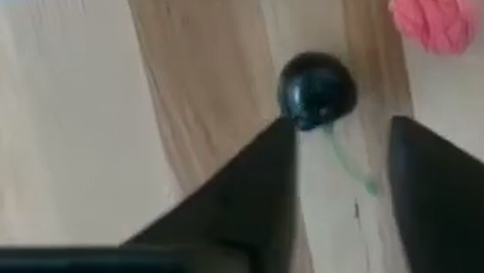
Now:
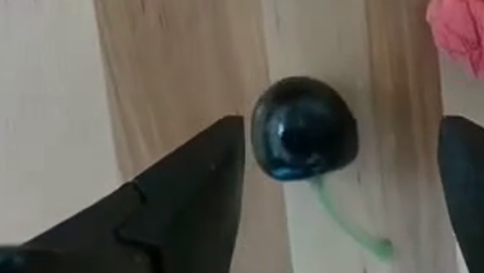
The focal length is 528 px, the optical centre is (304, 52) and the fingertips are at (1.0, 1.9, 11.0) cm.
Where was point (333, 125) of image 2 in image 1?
[337, 86]
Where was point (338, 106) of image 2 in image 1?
[340, 71]
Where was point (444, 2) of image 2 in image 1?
out of view
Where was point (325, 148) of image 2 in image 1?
[331, 103]
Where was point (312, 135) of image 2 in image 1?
[322, 95]
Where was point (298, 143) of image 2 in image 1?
[311, 102]
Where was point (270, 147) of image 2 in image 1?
[291, 108]
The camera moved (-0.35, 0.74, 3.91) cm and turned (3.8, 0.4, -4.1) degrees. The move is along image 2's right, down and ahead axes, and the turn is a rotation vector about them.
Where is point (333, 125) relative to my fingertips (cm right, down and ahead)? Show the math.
In image 1: (337, 86)
Lens distortion: small
Without the rotation = (337, 86) rotated by (-3.8, -0.4, 4.1) degrees = (330, 123)
Shift in x = 330 − 333 = -3 px, too small to triangulate
Estimated depth ≈ 12.5 cm
Right of the camera = (x − centre x) × depth / focal length = (333 − 304) × 12.5 / 528 = 0.7 cm
Down from the camera = (y − centre y) × depth / focal length = (125 − 52) × 12.5 / 528 = 1.7 cm
From the fingertips = (right, down, depth) − fingertips = (0.7, 1.7, 12.5) − (1.0, 1.9, 11.0) = (-0.3, -0.2, 1.5) cm
Would closing now pinch that exact spot? no
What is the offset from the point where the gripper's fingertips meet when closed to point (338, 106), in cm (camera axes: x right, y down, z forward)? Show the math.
In image 1: (340, 71)
Lens distortion: small
Without the rotation = (340, 71) rotated by (-3.8, -0.4, 4.1) degrees = (334, 109)
Shift in x = 334 − 338 = -4 px, too small to triangulate
Estimated depth ≈ 12.8 cm
Right of the camera = (x − centre x) × depth / focal length = (338 − 304) × 12.8 / 528 = 0.8 cm
Down from the camera = (y − centre y) × depth / focal length = (106 − 52) × 12.8 / 528 = 1.3 cm
From the fingertips = (right, down, depth) − fingertips = (0.8, 1.3, 12.8) − (1.0, 1.9, 11.0) = (-0.2, -0.6, 1.8) cm
Would closing now pinch that exact spot? no
